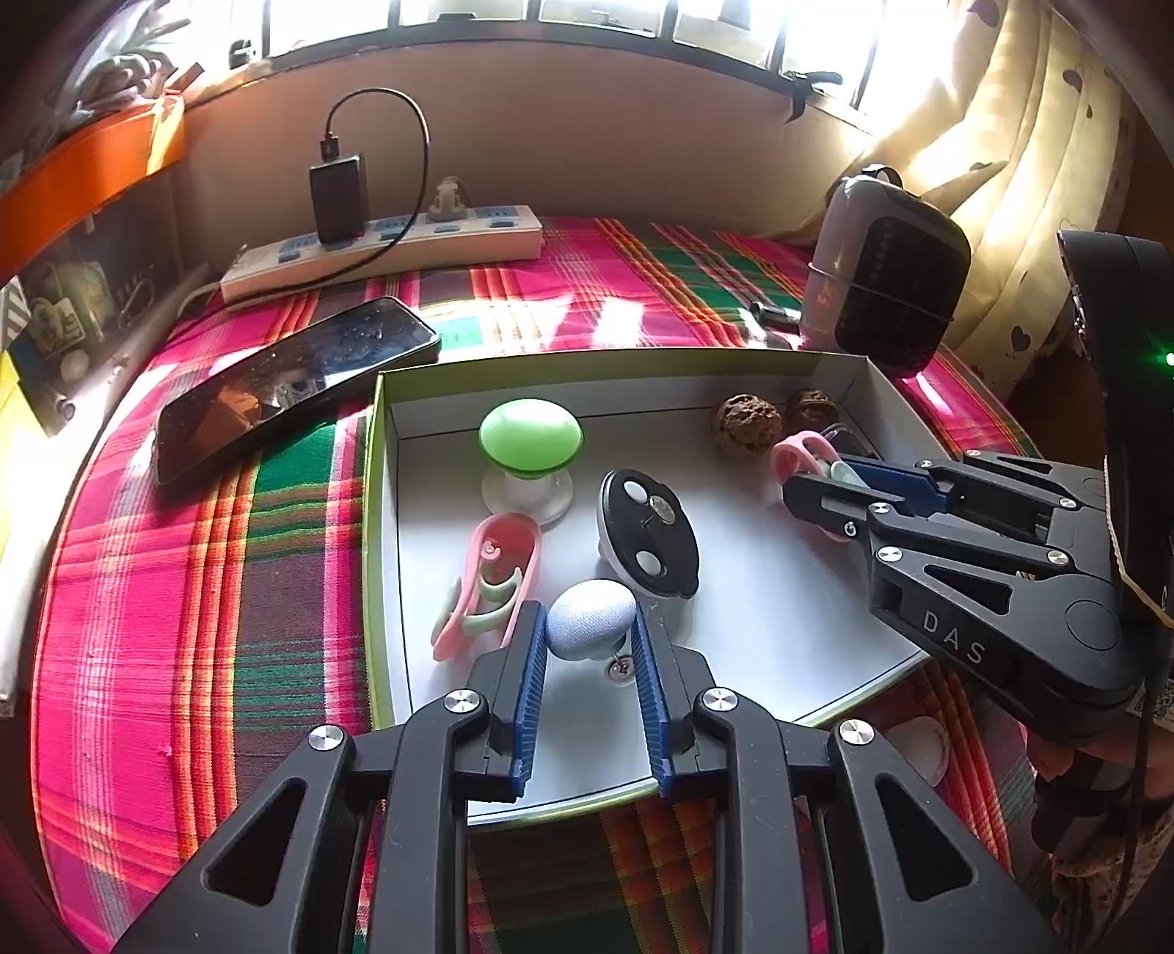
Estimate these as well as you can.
Prompt: The green-capped knob doesn't move. Which way, right or left, does the phone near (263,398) need to travel in the image to reach it?
Response: right

Prompt: The gripper's maximum opening is 3 inches. Is the green-capped knob too wide to go between the fingers? True or false?
Response: false

Prompt: For the pink clip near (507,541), the stationary target, which direction must the phone be moved horizontally in the image?
Response: right

